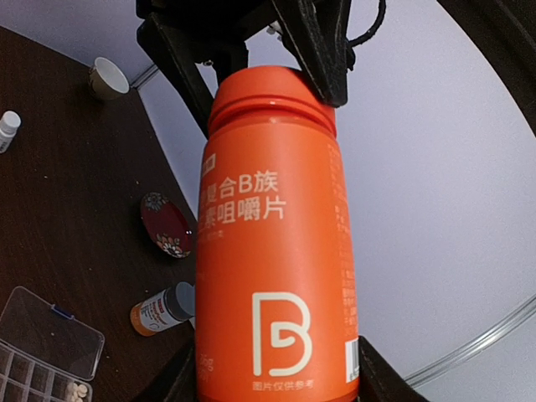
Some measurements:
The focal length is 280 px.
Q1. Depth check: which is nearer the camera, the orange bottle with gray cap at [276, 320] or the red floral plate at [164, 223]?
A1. The orange bottle with gray cap

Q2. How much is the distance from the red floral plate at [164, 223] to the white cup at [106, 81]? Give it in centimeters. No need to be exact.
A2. 38 centimetres

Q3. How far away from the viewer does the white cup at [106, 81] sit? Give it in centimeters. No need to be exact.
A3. 57 centimetres

